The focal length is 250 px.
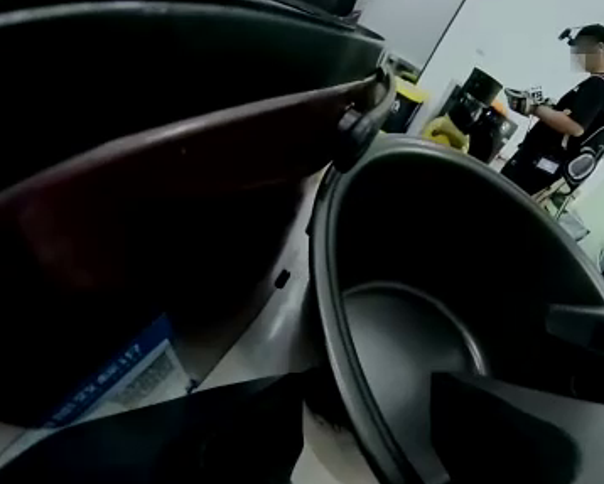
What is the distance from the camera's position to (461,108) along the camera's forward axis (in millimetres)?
193

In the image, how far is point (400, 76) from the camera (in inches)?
92.75

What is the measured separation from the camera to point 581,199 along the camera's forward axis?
1803 mm

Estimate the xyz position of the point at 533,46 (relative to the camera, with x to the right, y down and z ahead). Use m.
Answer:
(1.928, -1.846, 1.341)

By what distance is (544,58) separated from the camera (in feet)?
4.399

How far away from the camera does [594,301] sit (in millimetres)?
113

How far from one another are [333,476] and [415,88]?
8.961 feet

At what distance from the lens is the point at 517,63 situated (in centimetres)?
151.6

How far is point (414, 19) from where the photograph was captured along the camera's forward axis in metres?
1.932

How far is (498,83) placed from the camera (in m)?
0.165

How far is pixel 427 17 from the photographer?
6.083 ft

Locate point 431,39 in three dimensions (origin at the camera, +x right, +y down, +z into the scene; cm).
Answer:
(116.8, -209.3, 196.2)

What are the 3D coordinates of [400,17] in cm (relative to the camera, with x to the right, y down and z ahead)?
(85.1, -232.0, 198.3)
